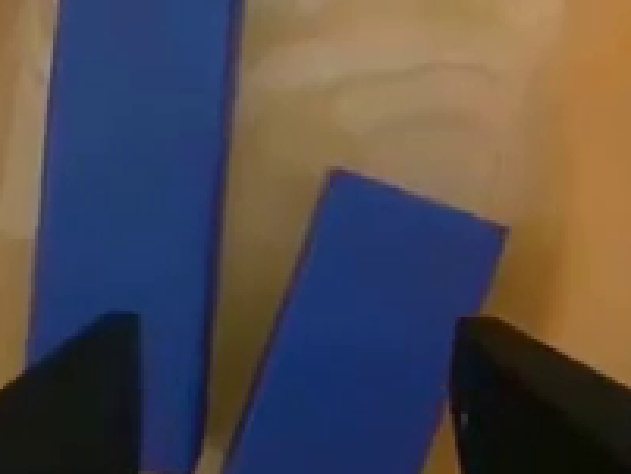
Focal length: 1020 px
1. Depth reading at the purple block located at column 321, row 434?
13.7cm
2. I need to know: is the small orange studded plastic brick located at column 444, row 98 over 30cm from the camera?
Not in the image
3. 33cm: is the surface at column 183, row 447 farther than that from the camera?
No
